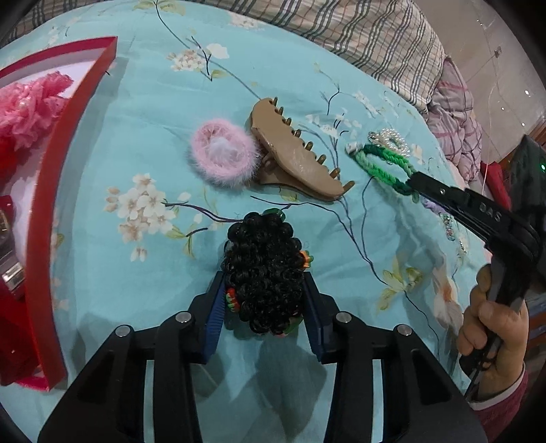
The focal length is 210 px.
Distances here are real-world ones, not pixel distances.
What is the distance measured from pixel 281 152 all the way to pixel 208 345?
0.130m

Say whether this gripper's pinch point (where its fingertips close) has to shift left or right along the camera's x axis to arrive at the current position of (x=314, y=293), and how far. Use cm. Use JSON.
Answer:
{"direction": "right", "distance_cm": 2.5}

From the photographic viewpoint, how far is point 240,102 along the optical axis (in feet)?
0.602

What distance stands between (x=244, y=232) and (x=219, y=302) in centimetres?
3.9

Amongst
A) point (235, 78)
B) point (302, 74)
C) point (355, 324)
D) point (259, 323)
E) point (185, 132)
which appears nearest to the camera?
point (355, 324)

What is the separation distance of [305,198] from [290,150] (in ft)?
0.131

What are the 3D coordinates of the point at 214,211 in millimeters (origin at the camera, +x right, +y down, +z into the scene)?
(-32, -8, 138)

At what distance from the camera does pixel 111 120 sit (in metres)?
0.118

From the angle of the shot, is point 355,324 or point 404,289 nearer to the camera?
point 355,324

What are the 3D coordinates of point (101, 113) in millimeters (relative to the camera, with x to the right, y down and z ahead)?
(-130, -89, 114)

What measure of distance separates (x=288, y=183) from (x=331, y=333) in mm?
114

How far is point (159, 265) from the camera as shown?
0.106 m

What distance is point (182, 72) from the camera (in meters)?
0.163

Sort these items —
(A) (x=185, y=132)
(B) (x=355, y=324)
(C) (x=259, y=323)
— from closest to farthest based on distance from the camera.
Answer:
(B) (x=355, y=324)
(C) (x=259, y=323)
(A) (x=185, y=132)

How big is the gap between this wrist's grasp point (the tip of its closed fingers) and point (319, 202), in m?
0.077

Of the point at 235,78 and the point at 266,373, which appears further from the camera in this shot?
the point at 235,78

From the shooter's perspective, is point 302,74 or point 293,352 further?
point 302,74

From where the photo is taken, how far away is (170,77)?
15.5 centimetres

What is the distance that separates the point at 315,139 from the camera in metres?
0.195

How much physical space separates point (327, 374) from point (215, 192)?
0.481 ft

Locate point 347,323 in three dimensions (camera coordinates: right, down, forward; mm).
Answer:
(33, 39, 72)

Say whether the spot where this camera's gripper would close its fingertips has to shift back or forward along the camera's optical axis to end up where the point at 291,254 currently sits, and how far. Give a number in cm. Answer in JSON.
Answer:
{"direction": "back", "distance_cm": 1.8}

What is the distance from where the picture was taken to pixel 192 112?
6.12 inches

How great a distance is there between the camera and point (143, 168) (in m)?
0.120

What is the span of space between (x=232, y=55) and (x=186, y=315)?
0.869 feet

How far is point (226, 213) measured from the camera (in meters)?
0.141

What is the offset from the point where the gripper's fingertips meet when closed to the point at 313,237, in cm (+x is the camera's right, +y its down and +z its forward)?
(3.7, -2.5, 2.0)
